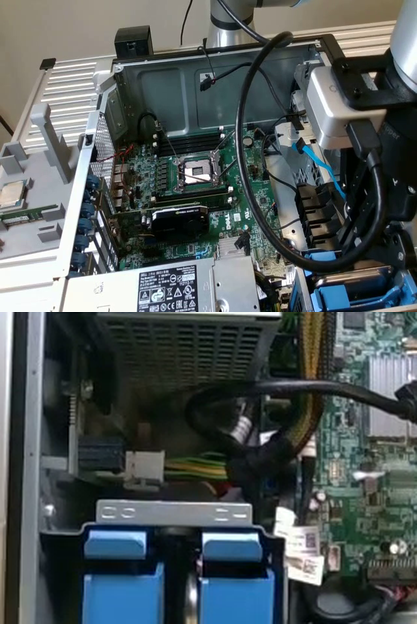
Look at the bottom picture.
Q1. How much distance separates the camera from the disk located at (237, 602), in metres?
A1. 0.167

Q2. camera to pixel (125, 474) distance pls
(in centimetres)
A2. 21.2

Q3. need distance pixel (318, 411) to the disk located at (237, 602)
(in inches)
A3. 3.9

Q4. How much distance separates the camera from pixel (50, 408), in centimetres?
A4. 17.2

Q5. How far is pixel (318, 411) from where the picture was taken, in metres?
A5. 0.236

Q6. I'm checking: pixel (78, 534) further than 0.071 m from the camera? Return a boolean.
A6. true

